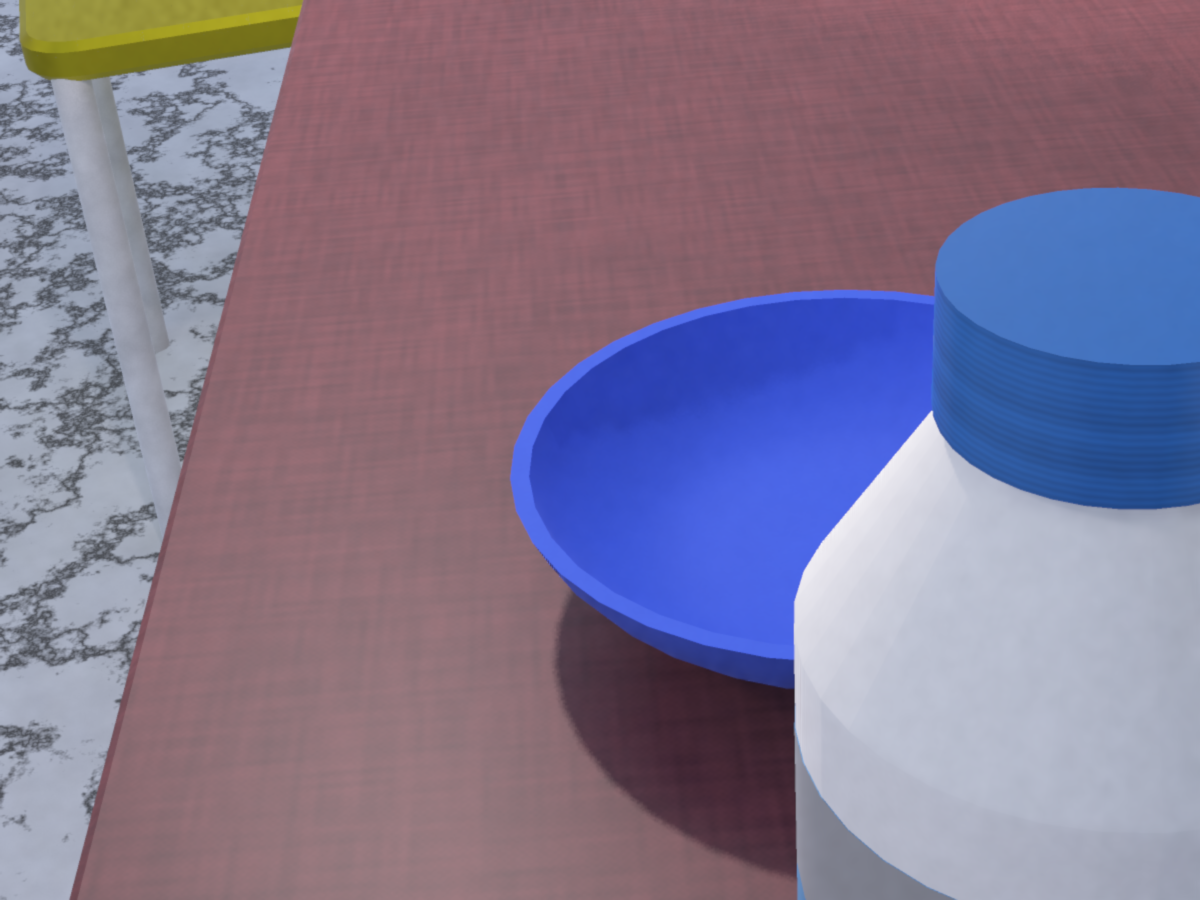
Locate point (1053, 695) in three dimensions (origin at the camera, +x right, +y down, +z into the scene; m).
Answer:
(0.036, 0.019, 0.149)

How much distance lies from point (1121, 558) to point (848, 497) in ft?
0.574

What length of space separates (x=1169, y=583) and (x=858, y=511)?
0.032 meters

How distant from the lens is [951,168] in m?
0.437

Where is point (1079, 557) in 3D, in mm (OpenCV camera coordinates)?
(38, 8, 148)

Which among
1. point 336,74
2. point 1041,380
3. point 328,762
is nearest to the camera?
point 1041,380

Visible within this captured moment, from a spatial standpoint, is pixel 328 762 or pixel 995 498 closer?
pixel 995 498

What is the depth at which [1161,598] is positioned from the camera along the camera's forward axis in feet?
0.481

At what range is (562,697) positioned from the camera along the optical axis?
0.289 metres

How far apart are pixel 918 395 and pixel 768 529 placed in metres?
0.042

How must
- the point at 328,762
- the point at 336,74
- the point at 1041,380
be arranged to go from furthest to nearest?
the point at 336,74, the point at 328,762, the point at 1041,380

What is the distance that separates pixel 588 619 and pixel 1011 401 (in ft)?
0.547

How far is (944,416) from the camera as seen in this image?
15.4 centimetres

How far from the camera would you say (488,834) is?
0.266 metres

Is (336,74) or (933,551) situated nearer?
(933,551)

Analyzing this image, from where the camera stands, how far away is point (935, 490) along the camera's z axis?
0.157m

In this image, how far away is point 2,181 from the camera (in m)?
2.262

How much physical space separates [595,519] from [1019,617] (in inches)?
6.46

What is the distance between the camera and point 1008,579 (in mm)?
150

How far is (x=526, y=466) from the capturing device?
0.986 ft

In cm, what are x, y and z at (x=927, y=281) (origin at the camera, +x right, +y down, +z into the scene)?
(6.8, -3.5, 39.2)

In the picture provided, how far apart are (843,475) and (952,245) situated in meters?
0.173

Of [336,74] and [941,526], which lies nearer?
[941,526]
